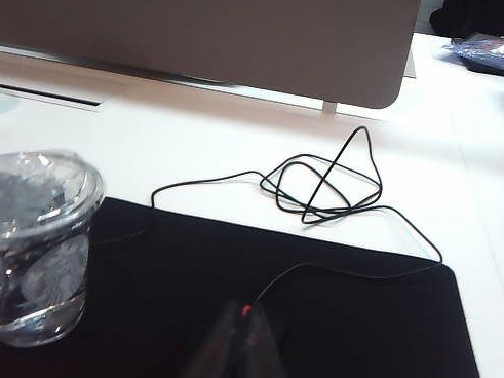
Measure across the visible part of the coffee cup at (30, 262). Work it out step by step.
Physical span: about 12.8 cm
Edge pixels: (30, 151), (30, 347)
Span in pixels = 347 - 151 = 196 px
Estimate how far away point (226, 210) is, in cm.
48.3
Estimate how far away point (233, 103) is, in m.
0.75
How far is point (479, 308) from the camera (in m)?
0.40
